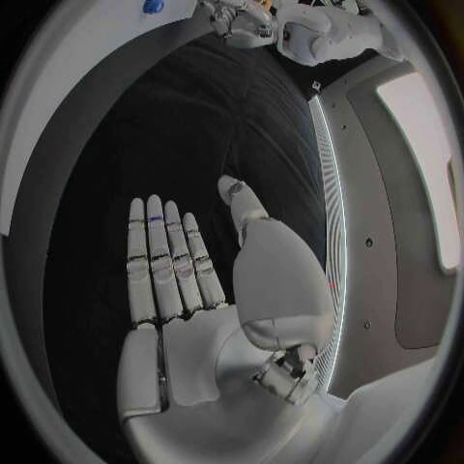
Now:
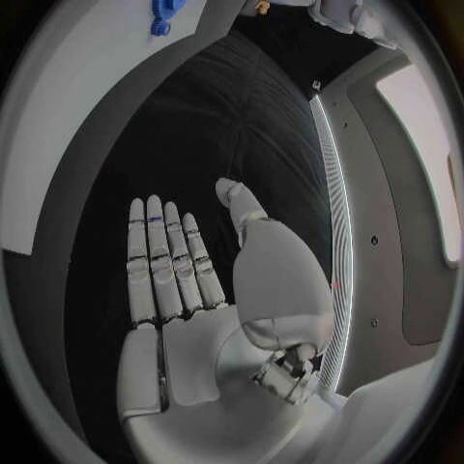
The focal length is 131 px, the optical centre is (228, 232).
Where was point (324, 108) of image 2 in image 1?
[323, 109]
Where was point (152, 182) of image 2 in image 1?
[145, 174]
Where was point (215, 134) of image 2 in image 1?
[212, 128]
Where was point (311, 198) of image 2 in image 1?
[308, 198]
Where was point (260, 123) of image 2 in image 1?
[258, 119]
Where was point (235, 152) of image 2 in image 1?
[232, 147]
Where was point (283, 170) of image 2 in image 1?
[280, 168]
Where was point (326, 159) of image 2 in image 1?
[323, 161]
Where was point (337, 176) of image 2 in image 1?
[334, 177]
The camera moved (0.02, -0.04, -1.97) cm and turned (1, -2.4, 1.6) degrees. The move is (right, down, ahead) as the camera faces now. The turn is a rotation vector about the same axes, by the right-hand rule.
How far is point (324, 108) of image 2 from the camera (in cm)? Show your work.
Match in image 1: (323, 109)
Lens distortion: too large to triangulate
Depth by eye: about 145.5 cm
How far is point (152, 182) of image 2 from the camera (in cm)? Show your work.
Match in image 1: (145, 174)
Lens distortion: too large to triangulate
Depth by eye: about 46.0 cm
